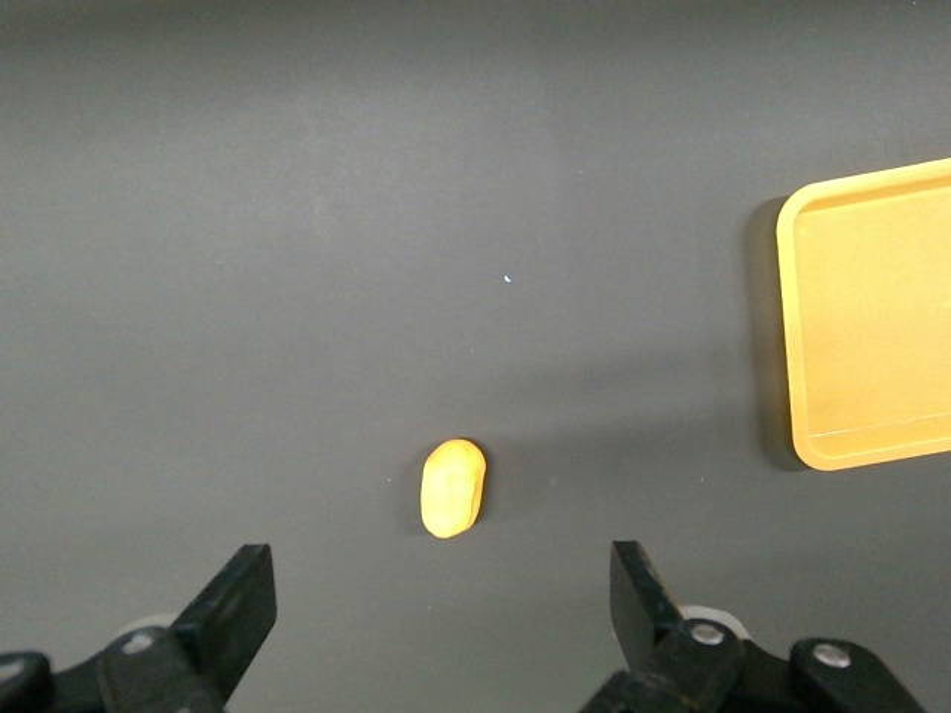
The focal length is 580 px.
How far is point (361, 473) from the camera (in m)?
0.564
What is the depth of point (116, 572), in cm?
58.4
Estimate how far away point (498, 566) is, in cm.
58.4
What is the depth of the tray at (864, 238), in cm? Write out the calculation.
Physical span ≈ 26.1 cm
Edge pixels: (864, 176), (864, 464)
Span in pixels = 464 − 176 = 288 px
Distance = focal length × physical span / span in pixels = 580 × 26.1 / 288 = 52.6 cm
